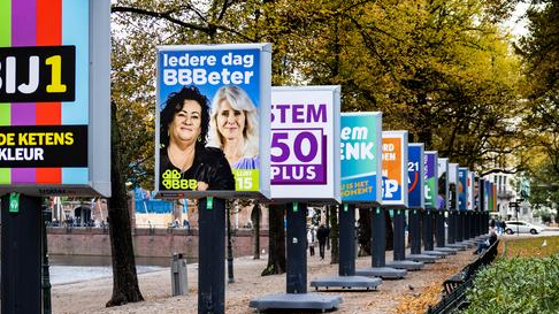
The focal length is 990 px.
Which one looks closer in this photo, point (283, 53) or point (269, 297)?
point (269, 297)

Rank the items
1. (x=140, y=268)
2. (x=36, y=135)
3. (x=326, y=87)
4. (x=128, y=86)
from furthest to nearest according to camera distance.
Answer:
(x=140, y=268), (x=128, y=86), (x=326, y=87), (x=36, y=135)

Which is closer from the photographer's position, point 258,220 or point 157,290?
point 157,290

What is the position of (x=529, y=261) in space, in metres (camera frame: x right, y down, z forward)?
(5.16, 2.16, 20.23)

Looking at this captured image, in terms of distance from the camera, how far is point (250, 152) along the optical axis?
17507 mm

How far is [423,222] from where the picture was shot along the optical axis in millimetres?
50942

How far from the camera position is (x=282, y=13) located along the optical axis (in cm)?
2667

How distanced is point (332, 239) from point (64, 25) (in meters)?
36.5

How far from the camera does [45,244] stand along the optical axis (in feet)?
75.0

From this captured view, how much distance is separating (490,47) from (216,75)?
31554 mm

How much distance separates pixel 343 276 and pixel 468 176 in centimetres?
3373

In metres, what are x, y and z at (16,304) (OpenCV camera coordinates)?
(-2.94, 1.65, 11.20)

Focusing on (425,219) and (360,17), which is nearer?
(360,17)

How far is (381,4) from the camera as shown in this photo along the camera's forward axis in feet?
103

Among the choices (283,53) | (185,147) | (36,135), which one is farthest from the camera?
(283,53)

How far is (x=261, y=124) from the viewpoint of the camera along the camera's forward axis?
17577 mm

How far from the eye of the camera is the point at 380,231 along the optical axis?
34060 millimetres

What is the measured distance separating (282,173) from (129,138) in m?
23.6

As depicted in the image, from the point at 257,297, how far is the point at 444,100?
76.7 feet

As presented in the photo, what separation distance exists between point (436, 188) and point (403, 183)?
30.7 ft

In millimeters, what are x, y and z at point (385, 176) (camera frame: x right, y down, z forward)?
(3461, 635, 32186)

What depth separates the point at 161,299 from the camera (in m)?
28.0

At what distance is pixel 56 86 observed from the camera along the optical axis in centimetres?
1126
